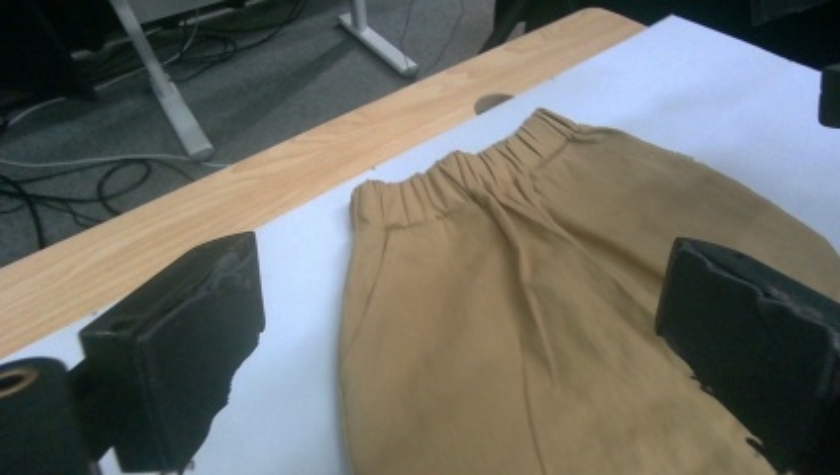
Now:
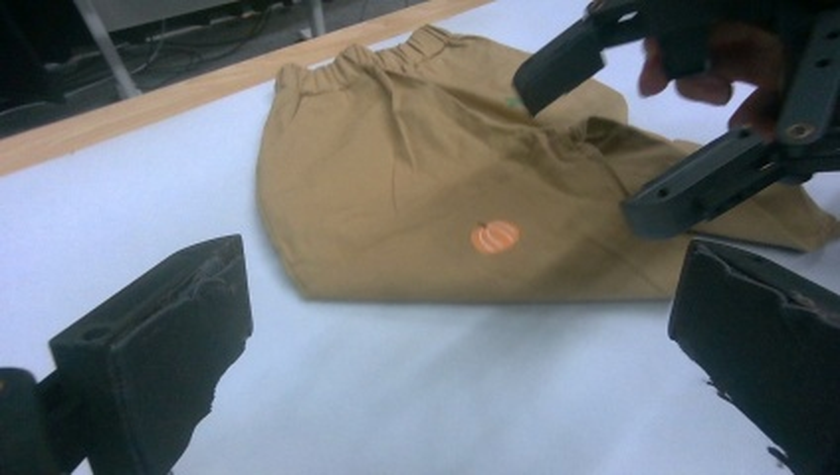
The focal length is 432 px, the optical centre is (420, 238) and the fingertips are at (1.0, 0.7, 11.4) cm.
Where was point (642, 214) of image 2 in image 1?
out of view
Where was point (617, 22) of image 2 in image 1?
out of view
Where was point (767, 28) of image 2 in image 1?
out of view
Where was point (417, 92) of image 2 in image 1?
[555, 252]
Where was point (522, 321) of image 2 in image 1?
out of view
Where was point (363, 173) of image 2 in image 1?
[486, 386]
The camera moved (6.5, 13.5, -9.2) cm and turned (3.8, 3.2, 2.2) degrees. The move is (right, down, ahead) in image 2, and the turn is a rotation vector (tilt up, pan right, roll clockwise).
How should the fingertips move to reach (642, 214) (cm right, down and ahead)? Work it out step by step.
Same point in image 1: out of view, so can't triangulate
Estimated depth ≈ 13.0 cm
Right of the camera = (x - centre x) × depth / focal length = (642 - 420) × 13.0 / 432 = 6.7 cm
Down from the camera = (y - centre y) × depth / focal length = (214 - 238) × 13.0 / 432 = -0.7 cm
Offset = (right, down, depth) - fingertips = (6.7, -0.7, 13.0) - (1.0, 0.7, 11.4) = (5.7, -1.4, 1.6) cm
If I closed now, would that point be between the fingertips? no
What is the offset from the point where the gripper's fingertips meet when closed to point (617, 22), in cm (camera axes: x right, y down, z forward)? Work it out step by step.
Same point in image 1: out of view, so can't triangulate
Estimated depth ≈ 18.0 cm
Right of the camera = (x - centre x) × depth / focal length = (617 - 420) × 18.0 / 432 = 8.2 cm
Down from the camera = (y - centre y) × depth / focal length = (22 - 238) × 18.0 / 432 = -9.0 cm
Offset = (right, down, depth) - fingertips = (8.2, -9.0, 18.0) - (1.0, 0.7, 11.4) = (7.2, -9.7, 6.6) cm
If I closed now, would that point be between the fingertips? no
